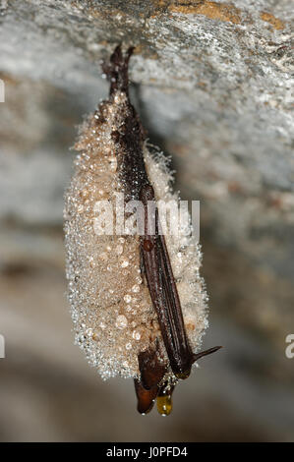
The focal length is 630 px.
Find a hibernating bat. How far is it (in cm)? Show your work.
Position in the image: (130, 264)
Edges: (115, 49), (159, 412)
Size in pixels = √((159 - 115)² + (412 - 49)²) = 366 px
True size ≈ 7.1 cm
Depth = focal length · true size / size in pixels = 630 · 7.1 / 366 = 12.2 cm
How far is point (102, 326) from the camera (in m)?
0.121
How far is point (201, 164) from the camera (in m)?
0.171
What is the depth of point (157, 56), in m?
0.130
